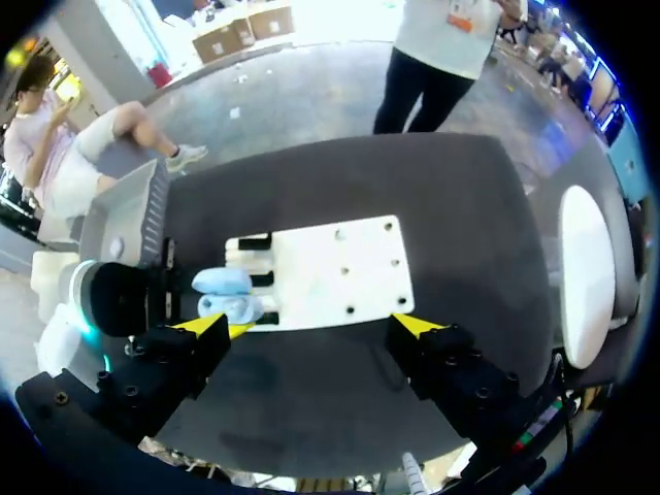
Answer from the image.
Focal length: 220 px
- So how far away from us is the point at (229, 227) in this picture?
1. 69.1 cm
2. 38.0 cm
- 2.
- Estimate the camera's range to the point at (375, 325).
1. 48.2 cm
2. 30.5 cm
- 2.
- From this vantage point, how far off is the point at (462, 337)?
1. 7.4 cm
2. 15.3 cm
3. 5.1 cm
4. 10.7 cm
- 1.
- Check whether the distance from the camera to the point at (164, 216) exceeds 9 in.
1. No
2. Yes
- 2.
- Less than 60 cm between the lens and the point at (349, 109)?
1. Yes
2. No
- 2.
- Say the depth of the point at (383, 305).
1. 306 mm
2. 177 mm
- 1.
